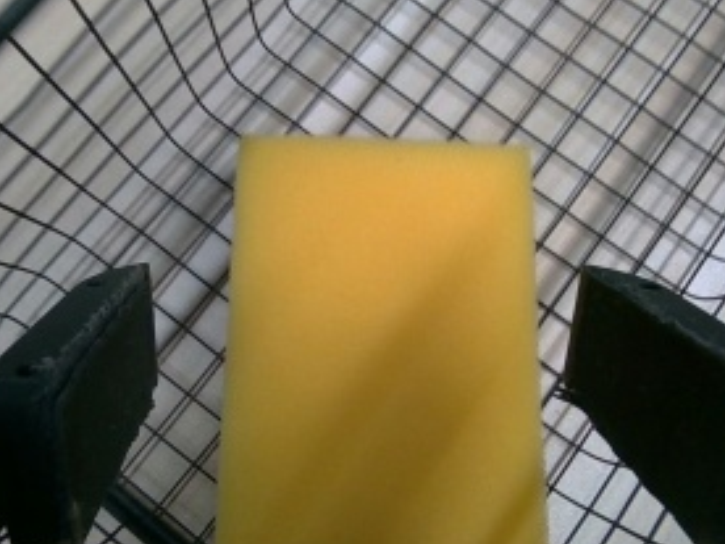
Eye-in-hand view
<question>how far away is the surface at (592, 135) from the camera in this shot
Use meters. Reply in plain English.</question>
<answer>That's 0.171 meters.</answer>
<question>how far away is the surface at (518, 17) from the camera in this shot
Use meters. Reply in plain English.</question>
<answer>That's 0.175 meters.</answer>
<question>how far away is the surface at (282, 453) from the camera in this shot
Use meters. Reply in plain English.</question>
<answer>That's 0.117 meters.</answer>
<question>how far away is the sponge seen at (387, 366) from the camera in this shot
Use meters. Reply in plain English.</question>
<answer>That's 0.122 meters.</answer>
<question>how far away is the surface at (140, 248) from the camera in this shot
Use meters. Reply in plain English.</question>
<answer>That's 0.155 meters.</answer>
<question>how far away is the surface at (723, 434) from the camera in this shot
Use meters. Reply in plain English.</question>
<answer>That's 0.070 meters.</answer>
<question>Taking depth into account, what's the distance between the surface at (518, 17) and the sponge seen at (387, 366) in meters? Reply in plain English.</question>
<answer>Around 0.118 meters.</answer>
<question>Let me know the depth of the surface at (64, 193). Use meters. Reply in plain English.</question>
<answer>I'd say 0.155 meters.</answer>
